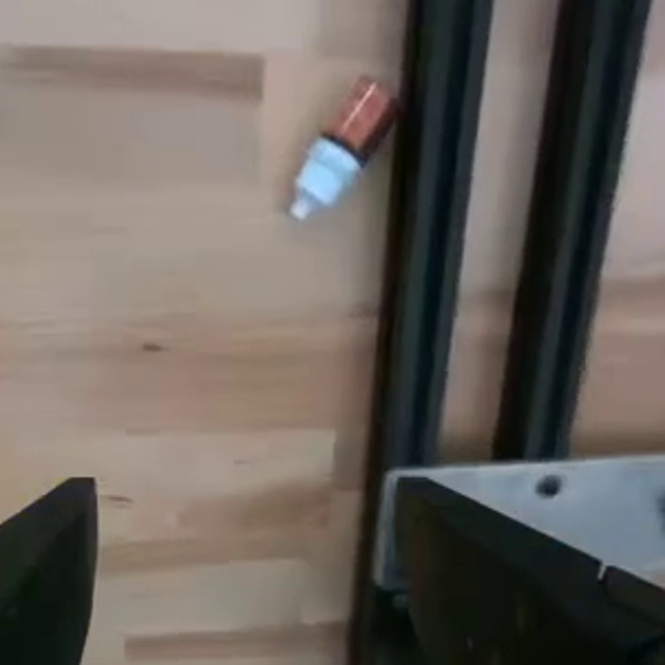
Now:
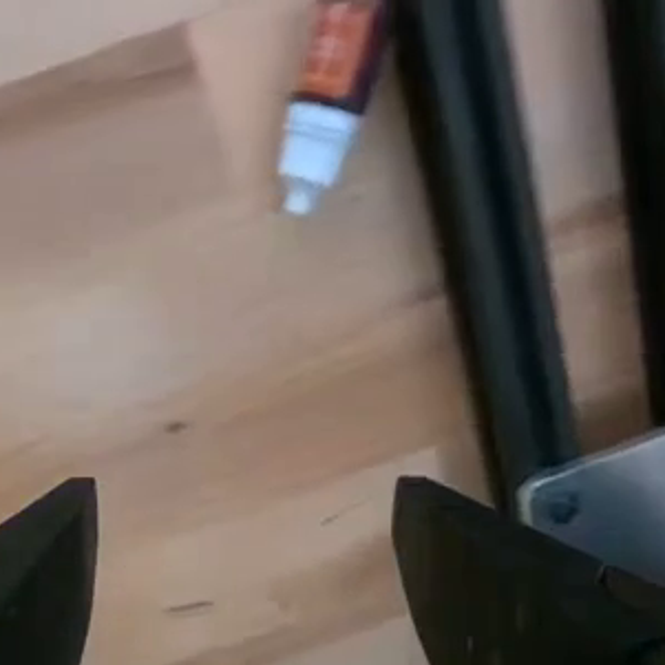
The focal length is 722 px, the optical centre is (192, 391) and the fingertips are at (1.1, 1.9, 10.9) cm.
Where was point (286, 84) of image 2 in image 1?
[320, 124]
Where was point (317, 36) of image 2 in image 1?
[352, 98]
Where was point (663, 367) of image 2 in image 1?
[509, 420]
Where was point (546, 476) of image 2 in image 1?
[410, 470]
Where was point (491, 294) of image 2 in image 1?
[410, 323]
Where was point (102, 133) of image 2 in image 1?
[178, 110]
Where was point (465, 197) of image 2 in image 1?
[414, 246]
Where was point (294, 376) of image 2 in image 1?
[252, 339]
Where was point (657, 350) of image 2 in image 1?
[509, 404]
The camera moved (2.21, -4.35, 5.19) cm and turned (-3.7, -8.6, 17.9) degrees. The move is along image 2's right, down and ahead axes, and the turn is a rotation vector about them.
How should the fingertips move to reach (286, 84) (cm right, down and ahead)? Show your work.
Same point in image 1: (320, 124)
Lens distortion: small
Without the rotation = (320, 124) rotated by (3.7, 8.6, -17.9) degrees = (336, 16)
Disparity in y = 16 - 84 = -68 px
Pixels from centre = 16 - 391 = -375 px
Depth = (focal length * move down - pixels from centre * move ahead) / disparity = (722 * (-4.35) - (-375) * 5.19) / (-68) = (-3140.7 - (-1946.25)) / (-68) = -1194.45 / (-68) = 17.6 cm
Right of the camera = (x - centre x) * depth / focal length = (286 - 192) * 17.6 / 722 = 2.3 cm
Down from the camera = (y - centre y) * depth / focal length = (84 - 391) * 17.6 / 722 = -7.5 cm
Offset = (right, down, depth) - fingertips = (2.3, -7.5, 17.6) - (1.1, 1.9, 10.9) = (1.2, -9.4, 6.7) cm
Between the fingers? no
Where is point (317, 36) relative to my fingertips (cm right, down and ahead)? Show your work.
Same point in image 1: (352, 98)
Lens distortion: small
Without the rotation = (352, 98) rotated by (3.7, 8.6, -17.9) degrees = (361, -25)
Disparity in y = -25 - 36 = -61 px
Pixels from centre = -25 - 391 = -416 px
Depth = (focal length * move down - pixels from centre * move ahead) / disparity = (722 * (-4.35) - (-416) * 5.19) / (-61) = (-3140.7 - (-2159.04)) / (-61) = -981.66 / (-61) = 16.1 cm
Right of the camera = (x - centre x) * depth / focal length = (317 - 192) * 16.1 / 722 = 2.8 cm
Down from the camera = (y - centre y) * depth / focal length = (36 - 391) * 16.1 / 722 = -7.9 cm
Offset = (right, down, depth) - fingertips = (2.8, -7.9, 16.1) - (1.1, 1.9, 10.9) = (1.7, -9.8, 5.2) cm
Between the fingers? no
